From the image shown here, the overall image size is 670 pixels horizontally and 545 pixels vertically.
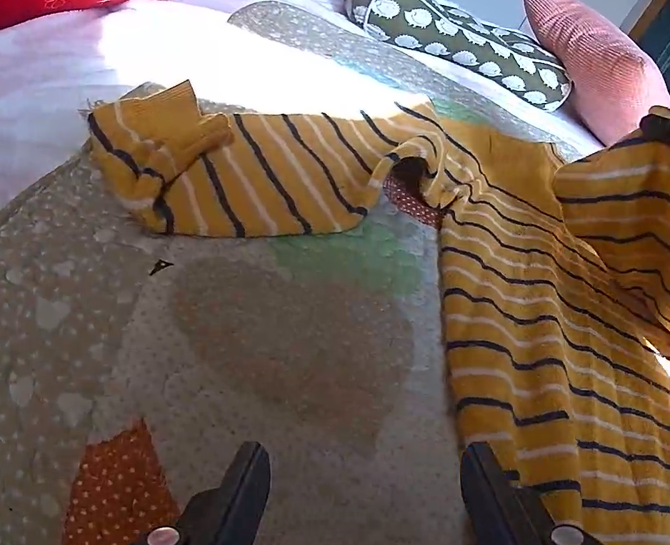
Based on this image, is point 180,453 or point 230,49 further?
point 230,49

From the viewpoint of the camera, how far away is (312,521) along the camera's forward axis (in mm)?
148

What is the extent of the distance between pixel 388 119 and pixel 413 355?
9.55 inches

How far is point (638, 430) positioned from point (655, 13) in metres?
3.012

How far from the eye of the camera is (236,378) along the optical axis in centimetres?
17.7

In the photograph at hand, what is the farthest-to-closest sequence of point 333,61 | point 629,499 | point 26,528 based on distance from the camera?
point 333,61, point 629,499, point 26,528

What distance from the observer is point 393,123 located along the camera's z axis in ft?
1.240

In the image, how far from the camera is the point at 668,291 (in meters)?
0.286

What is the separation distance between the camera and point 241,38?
0.432 m

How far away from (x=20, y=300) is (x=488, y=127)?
480 mm

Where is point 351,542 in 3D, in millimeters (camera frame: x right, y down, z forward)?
(5, 104, 147)

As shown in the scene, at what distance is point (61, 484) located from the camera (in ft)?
0.414

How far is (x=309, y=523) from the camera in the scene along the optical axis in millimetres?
148

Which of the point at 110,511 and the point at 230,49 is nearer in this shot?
the point at 110,511

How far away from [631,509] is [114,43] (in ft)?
1.953

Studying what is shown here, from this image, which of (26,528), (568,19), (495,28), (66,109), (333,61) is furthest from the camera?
(495,28)

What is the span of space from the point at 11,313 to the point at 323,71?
386 millimetres

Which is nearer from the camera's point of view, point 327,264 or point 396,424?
point 396,424

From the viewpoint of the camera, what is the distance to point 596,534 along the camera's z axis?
167 millimetres

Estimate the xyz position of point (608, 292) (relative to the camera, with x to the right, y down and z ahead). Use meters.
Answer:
(0.242, 0.010, 0.336)

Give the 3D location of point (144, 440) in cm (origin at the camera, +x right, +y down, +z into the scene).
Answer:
(-7.4, 6.1, 14.7)

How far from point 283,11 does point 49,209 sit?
0.444 metres

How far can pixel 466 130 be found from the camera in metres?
0.444
